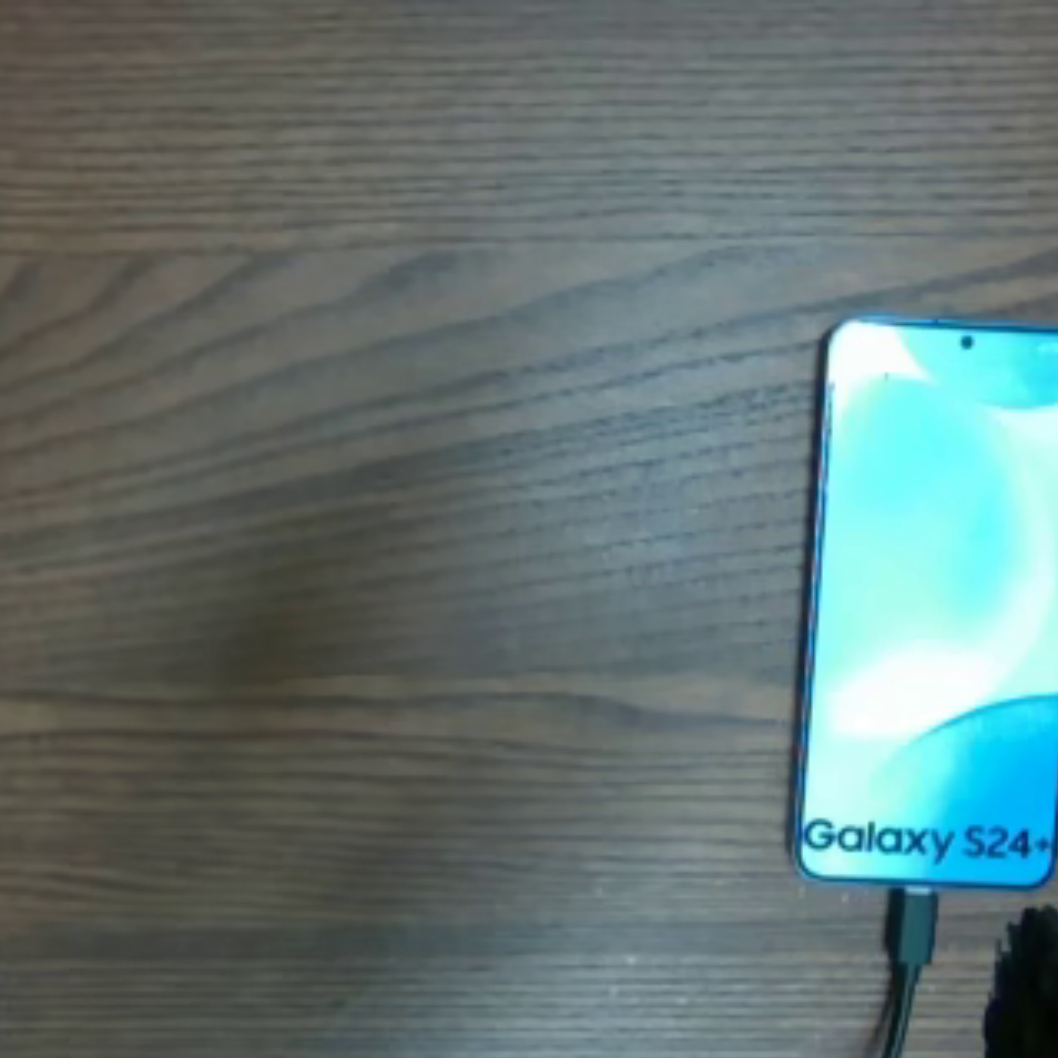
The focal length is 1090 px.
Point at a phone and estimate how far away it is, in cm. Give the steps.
Pixel: (956, 400)
Edges: (922, 884), (966, 323)
Apparent span = √((966 - 922)² + (884 - 323)²) = 563 px
Physical span ≈ 15.7 cm
Depth = focal length · physical span / apparent span = 1090 · 15.7 / 563 = 30.4 cm
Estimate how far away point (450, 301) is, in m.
0.300
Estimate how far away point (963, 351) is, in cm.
29.4
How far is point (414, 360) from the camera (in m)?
0.302
